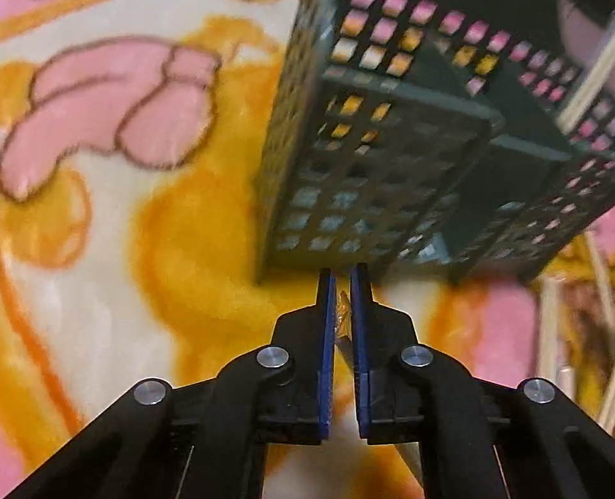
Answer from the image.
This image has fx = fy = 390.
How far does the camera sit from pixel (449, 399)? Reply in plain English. It's about 66 millimetres away.
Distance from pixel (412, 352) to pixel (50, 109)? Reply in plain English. The distance is about 241 millimetres.
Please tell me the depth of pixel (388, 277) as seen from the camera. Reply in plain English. Looks like 197 millimetres.
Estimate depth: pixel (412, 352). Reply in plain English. I'd say 80 millimetres.
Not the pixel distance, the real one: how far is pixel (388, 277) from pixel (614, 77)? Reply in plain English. ~568 millimetres
